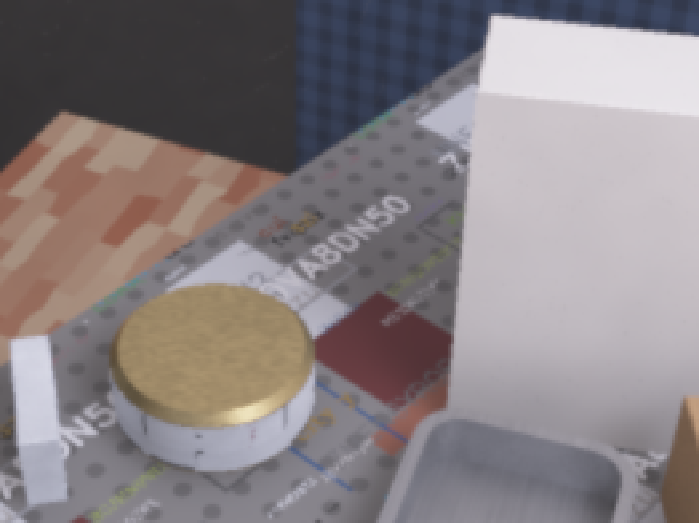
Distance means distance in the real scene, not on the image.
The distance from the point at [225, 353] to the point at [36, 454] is 8.8 centimetres.
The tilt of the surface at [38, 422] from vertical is 90 deg.
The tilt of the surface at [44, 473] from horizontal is 90 deg.
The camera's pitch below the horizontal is 41 deg.
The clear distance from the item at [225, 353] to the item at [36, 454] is 2.3 centimetres.
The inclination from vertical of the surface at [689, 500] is 0 deg.
